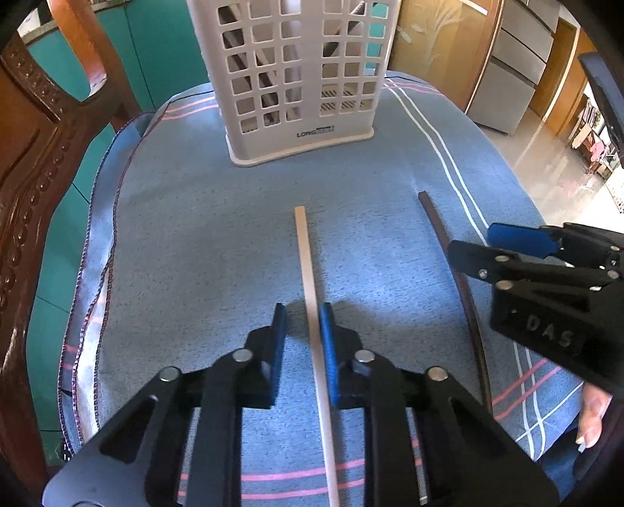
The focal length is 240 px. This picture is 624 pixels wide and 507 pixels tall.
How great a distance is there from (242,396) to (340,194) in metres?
0.137

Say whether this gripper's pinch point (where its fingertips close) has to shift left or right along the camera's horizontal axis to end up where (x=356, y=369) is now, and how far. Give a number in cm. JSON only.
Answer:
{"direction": "right", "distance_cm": 1.8}

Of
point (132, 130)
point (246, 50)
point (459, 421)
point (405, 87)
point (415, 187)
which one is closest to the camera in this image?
point (459, 421)

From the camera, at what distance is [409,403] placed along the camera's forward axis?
61 millimetres

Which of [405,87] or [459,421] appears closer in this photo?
[459,421]

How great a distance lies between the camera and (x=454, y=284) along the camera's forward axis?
5.05 inches

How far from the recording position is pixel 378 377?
2.55 inches

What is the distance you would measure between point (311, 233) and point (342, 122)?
0.102 metres

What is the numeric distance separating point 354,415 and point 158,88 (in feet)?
4.499

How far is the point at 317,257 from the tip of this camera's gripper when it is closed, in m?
0.034

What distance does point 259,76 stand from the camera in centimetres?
11.8

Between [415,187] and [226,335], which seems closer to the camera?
[226,335]

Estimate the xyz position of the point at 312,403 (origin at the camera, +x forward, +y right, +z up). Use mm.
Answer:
(103, 5, -75)

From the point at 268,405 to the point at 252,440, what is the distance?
0.183 feet

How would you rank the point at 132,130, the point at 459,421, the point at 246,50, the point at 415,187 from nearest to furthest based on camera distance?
the point at 459,421, the point at 246,50, the point at 415,187, the point at 132,130

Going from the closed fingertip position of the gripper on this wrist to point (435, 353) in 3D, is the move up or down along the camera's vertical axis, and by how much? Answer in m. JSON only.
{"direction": "down", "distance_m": 0.022}

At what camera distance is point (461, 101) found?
54.7 cm

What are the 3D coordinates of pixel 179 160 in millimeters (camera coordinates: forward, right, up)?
(176, -105, 79)

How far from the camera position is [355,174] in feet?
0.557

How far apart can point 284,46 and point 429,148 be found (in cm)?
15.4

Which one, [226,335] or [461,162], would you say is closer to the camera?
[226,335]

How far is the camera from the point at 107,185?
0.161m

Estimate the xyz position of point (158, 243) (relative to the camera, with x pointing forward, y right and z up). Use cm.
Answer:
(14.0, -9.6, 0.6)

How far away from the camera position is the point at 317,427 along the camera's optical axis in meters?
0.096

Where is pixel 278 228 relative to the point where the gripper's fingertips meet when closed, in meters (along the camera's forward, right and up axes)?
(0.017, -0.014, 0.050)

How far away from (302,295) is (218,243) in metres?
0.062

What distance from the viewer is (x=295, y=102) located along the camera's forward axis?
0.476 feet
